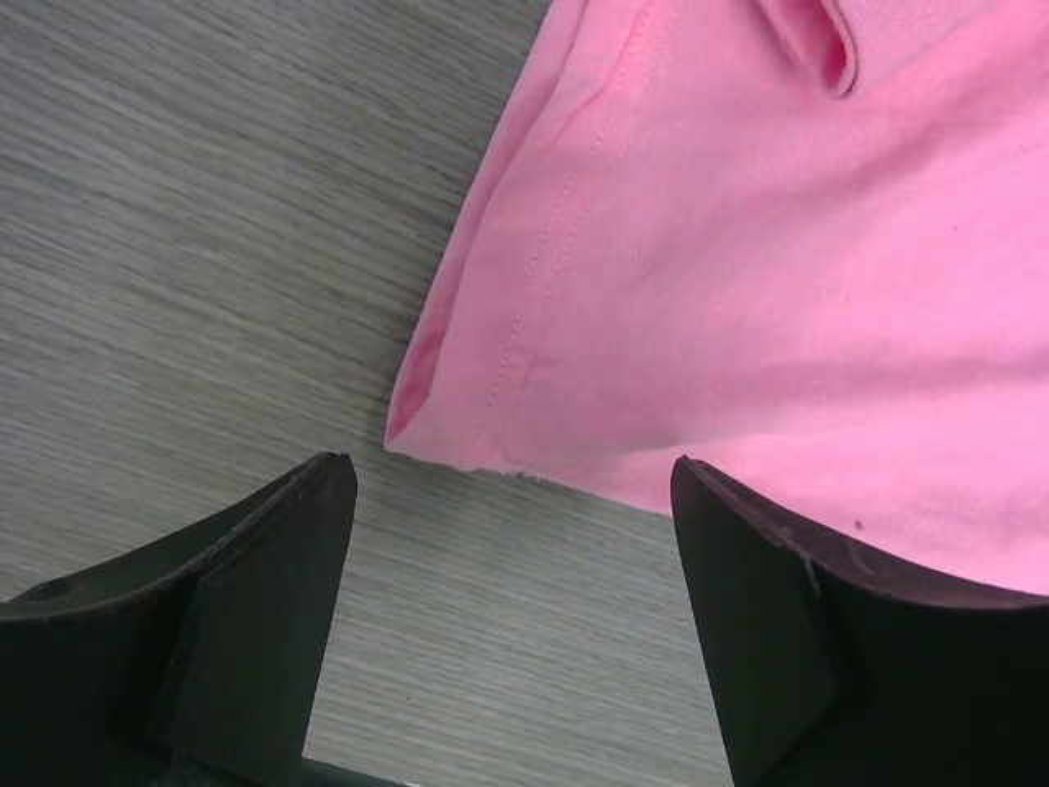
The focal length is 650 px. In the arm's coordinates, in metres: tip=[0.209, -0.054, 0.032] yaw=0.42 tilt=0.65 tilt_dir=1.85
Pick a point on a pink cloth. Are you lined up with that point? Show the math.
Pink cloth: pixel (751, 263)
Spot straight below the gripper: (506, 455)
Error right in the image ≈ 0.062 m
Error up in the image ≈ 0.048 m
Image right, in the arm's axes = (cos(yaw), sin(yaw)) = (cos(0.42), sin(0.42)) = (0.913, 0.408)
Image up, in the arm's axes = (-sin(yaw), cos(yaw)) = (-0.408, 0.913)
Move = error right × image right + error up × image up = 0.062 × (0.913, 0.408) + 0.048 × (-0.408, 0.913) = (0.037, 0.069) m
New position = tip + move = (0.209, -0.054) + (0.037, 0.069) = (0.246, 0.015) m
Length of the move = √(0.037² + 0.069²) = 0.078 m
Lined up (within 0.02 m)? 0.078 ≥ 0.02, so no
